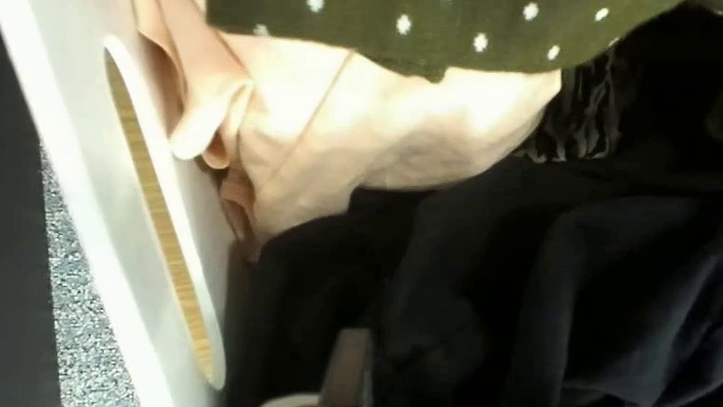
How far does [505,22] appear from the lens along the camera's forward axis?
0.505 feet

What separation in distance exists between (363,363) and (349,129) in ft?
0.30

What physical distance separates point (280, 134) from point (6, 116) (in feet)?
2.40

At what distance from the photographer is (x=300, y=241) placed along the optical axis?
0.24m

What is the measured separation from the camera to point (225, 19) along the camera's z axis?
15.4cm

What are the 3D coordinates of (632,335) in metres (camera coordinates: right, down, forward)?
(0.071, 0.034, 0.172)

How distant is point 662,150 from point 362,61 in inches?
5.53

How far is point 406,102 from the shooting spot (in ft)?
0.66

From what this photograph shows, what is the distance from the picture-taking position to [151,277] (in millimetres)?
156

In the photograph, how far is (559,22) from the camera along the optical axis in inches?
6.13

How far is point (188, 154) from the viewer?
0.21m

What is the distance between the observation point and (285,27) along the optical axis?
0.15 m

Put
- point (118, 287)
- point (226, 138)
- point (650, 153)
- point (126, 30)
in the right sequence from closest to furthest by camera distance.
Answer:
point (118, 287)
point (126, 30)
point (226, 138)
point (650, 153)

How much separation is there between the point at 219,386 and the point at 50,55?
0.329 ft

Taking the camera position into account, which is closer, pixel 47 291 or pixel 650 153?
pixel 650 153

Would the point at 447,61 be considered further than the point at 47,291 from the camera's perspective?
No

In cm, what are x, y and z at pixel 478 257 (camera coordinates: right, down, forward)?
(3.6, 1.7, 20.8)
